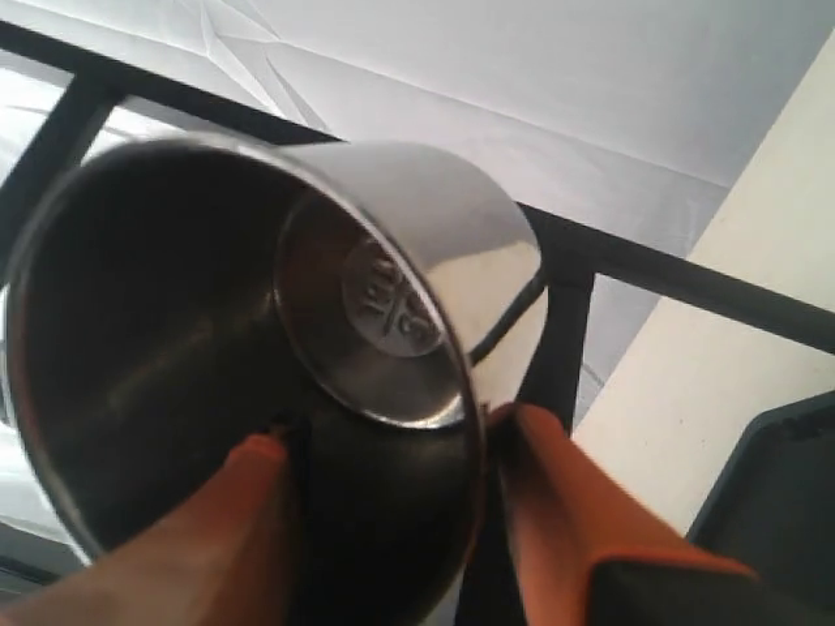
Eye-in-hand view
Aligning the TCP with the small shiny steel mug at (x=248, y=354) requires a shift to the left.
Ignoring sideways offset, the small shiny steel mug at (x=248, y=354) is ahead of the fingertips along the gripper's pointing direction by 4.2 centimeters.
